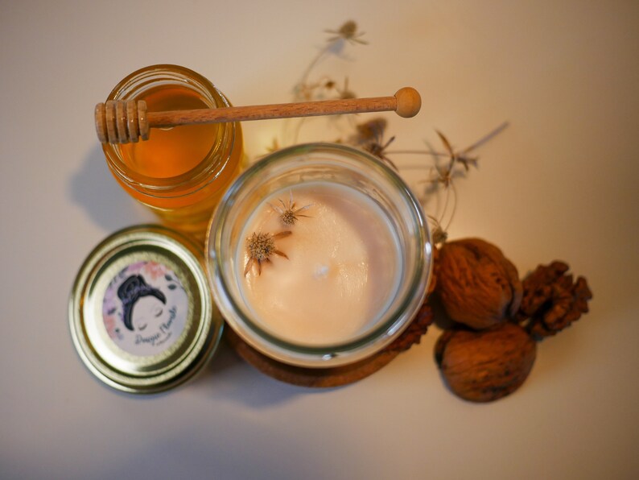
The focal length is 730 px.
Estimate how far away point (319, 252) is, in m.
0.313
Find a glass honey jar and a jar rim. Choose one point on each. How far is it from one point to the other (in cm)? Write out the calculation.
Glass honey jar: at (177, 150), depth ≈ 33.9 cm
Jar rim: at (325, 350), depth ≈ 28.6 cm
Offset across the image ≈ 10.9 cm
Depth offset = 33.9 − 28.6 = 5.3 cm
Total distance = √(offset across the image² + depth offset²) = √(10.9² + 5.3²) = 12.1 cm
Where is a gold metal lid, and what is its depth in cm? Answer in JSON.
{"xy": [143, 311], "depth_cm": 36.3}
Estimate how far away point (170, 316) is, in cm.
36.1
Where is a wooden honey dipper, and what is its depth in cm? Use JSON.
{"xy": [141, 121], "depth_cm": 29.2}
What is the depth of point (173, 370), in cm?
35.5
